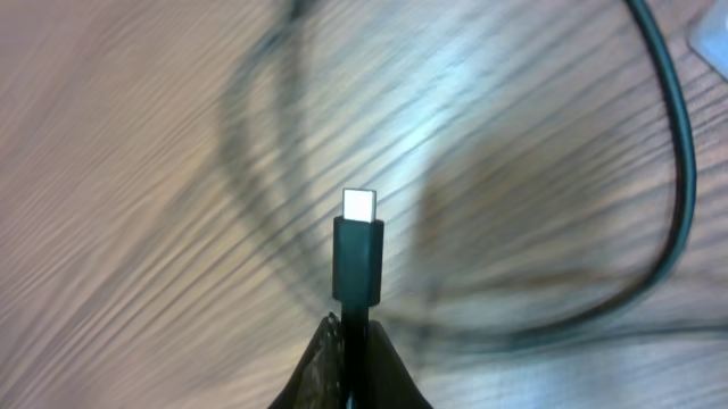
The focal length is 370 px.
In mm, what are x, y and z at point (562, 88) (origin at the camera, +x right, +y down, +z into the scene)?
(82, -47, 149)

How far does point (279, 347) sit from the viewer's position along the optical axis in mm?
213

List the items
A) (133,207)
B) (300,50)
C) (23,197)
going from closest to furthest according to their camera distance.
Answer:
(300,50) < (133,207) < (23,197)

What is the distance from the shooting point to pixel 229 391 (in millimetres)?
231

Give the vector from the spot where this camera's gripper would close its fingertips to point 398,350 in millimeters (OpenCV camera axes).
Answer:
(20, 42, 97)

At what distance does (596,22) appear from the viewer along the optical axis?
14.1 centimetres

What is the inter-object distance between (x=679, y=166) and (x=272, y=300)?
19.9 cm

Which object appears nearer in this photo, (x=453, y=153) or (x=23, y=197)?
(x=453, y=153)

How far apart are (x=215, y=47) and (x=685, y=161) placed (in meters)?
0.216

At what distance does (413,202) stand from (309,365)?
4.55 inches

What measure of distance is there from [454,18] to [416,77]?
0.028 m

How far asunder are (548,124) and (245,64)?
0.480 feet

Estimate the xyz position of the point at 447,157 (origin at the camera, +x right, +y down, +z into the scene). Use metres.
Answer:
(0.039, -0.021, 0.167)

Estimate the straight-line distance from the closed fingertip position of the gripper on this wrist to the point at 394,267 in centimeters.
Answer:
9.0

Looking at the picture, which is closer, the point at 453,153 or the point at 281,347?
the point at 453,153

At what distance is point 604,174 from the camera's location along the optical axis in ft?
0.490

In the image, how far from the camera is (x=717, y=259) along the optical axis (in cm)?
14.3

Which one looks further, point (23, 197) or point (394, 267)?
point (23, 197)

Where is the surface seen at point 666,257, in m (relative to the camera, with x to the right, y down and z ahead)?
(0.124, 0.022, 0.148)

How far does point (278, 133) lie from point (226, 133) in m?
0.031

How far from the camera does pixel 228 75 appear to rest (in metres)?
0.191

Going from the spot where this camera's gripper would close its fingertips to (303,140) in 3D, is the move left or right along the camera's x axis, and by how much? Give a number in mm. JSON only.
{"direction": "left", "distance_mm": 29}

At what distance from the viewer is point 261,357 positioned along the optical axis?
0.717 feet

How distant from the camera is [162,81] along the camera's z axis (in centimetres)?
20.4

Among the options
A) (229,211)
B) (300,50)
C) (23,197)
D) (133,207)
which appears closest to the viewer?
(300,50)

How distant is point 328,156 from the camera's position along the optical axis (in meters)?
0.183

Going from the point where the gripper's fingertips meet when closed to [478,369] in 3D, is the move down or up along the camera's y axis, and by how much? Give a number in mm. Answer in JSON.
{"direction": "down", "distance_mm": 47}
